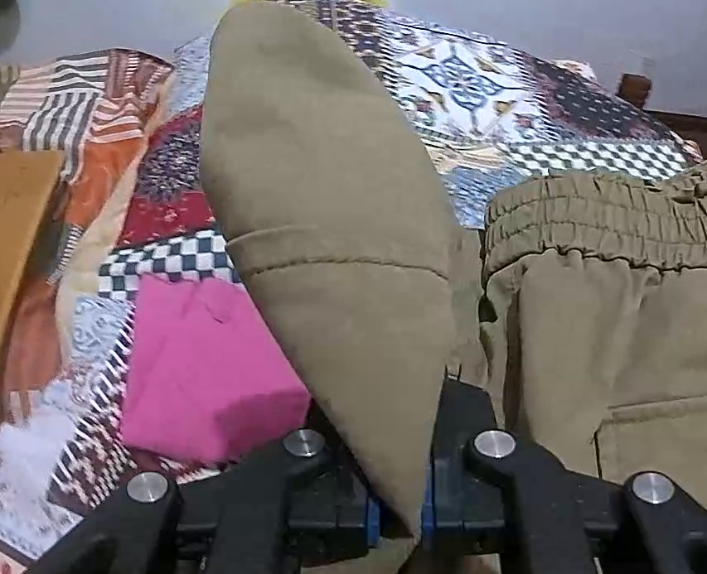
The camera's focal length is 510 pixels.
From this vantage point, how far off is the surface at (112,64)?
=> ~74.0 cm
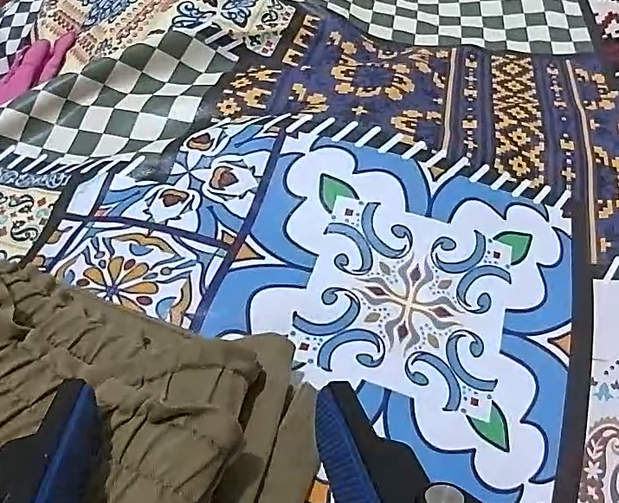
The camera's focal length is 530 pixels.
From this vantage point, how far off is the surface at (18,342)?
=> ~12.8 cm
